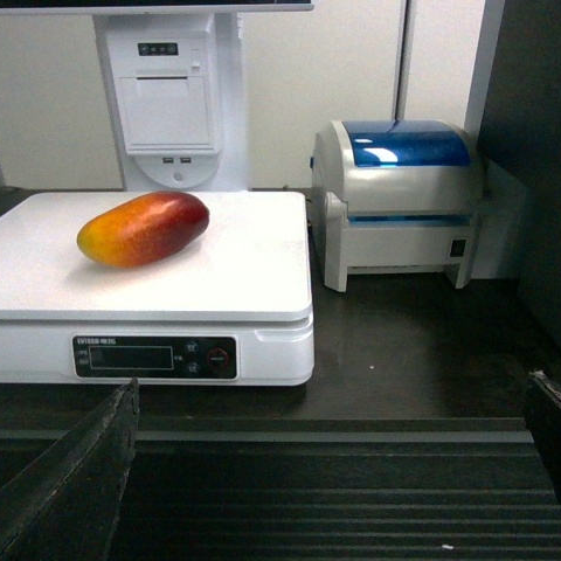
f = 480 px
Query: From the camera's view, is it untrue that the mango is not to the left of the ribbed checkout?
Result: yes
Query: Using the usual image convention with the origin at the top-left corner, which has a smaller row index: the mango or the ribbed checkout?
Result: the mango
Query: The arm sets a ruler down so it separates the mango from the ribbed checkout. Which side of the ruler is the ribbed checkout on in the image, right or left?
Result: right
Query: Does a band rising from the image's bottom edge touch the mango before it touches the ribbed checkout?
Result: no
